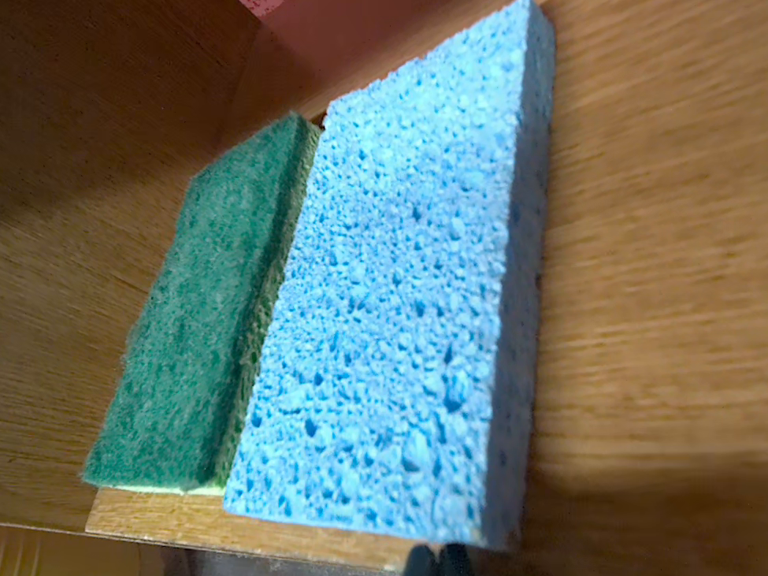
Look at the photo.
Tell me the distance from the camera to the blue sponge @ <387, 429>. (in centimetres) Format: JSON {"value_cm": 10.5}
What's the biggest dimension of the blue sponge @ <387, 429>? (in centimetres) Format: JSON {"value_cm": 11.5}
What is the depth value of the green sponge @ <167, 442>? (in centimetres) Format: JSON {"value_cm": 14.6}
